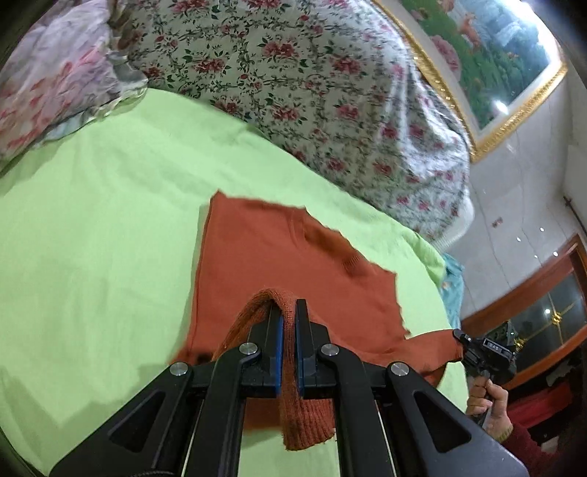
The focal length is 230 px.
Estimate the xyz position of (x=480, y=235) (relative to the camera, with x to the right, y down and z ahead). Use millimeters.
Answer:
(1556, -76, 1370)

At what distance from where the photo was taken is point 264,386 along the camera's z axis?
6.3 centimetres

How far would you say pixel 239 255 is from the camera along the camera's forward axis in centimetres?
31.4

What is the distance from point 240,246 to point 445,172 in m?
0.760

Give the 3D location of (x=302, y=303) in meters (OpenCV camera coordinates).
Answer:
(0.006, 0.030, 0.110)

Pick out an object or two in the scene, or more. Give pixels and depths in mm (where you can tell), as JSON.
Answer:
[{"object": "floral quilt", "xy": [294, 92], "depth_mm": 357}, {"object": "pink floral pillow", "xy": [48, 81]}, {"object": "gold-framed painting", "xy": [495, 62]}, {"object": "rust-orange knitted garment", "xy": [279, 257], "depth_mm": 362}, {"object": "light green sheet", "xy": [92, 220]}]

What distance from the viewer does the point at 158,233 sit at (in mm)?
257

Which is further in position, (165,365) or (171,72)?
(171,72)

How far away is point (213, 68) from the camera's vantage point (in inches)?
12.80

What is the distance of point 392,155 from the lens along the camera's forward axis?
51.7 cm

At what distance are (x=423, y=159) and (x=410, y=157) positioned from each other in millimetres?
81

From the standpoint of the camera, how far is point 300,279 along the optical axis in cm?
36.9

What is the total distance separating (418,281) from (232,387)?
82.5 cm

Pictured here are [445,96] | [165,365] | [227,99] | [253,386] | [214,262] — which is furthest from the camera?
[445,96]

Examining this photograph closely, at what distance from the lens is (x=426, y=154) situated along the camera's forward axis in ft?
1.875

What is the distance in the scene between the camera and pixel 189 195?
313mm

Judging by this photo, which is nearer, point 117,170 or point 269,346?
point 269,346

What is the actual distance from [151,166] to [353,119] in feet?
1.320
